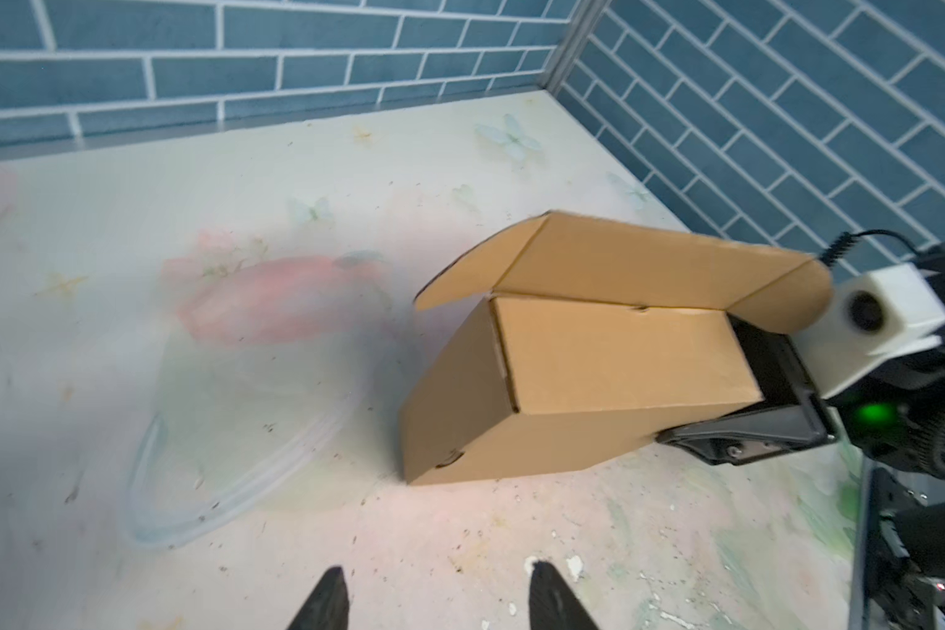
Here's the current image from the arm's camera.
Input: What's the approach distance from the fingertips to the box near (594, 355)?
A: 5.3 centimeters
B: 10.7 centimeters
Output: B
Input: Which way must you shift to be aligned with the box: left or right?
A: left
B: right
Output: B
